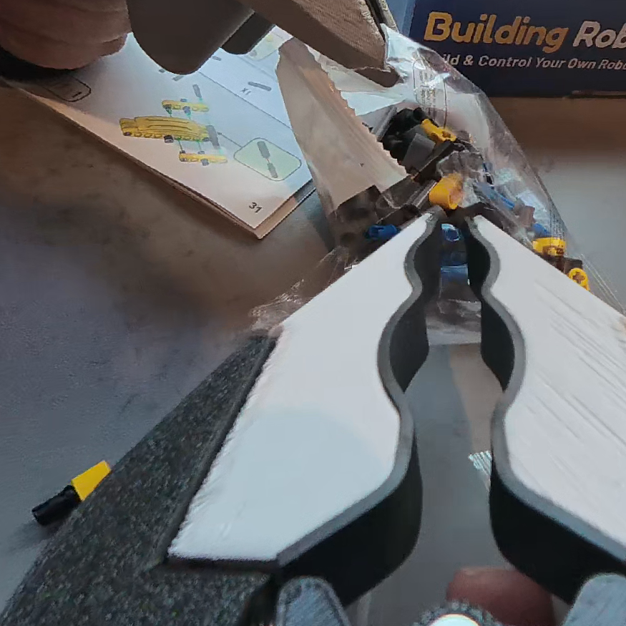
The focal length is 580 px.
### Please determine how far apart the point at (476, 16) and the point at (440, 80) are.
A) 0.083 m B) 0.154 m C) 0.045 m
A)

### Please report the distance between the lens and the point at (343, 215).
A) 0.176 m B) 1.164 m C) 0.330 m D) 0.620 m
A)

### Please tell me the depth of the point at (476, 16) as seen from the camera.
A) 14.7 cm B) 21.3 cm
B)

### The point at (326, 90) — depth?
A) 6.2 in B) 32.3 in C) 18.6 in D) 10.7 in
A)

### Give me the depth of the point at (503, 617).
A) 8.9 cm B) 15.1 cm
B)

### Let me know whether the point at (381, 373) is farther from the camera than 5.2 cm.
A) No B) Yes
B)

